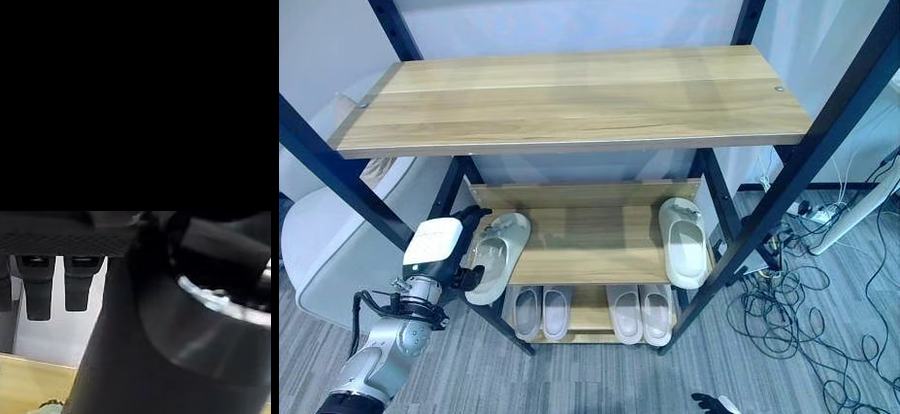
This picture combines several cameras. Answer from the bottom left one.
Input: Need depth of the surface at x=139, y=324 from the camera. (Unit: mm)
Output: 60 millimetres
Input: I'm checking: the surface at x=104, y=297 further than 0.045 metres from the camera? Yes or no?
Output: yes
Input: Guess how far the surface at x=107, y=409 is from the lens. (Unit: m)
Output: 0.068 metres
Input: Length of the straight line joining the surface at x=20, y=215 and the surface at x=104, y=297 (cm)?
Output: 2.6 centimetres
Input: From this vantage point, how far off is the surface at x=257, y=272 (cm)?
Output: 6.5 centimetres
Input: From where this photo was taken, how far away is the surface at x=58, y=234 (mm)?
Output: 63 millimetres
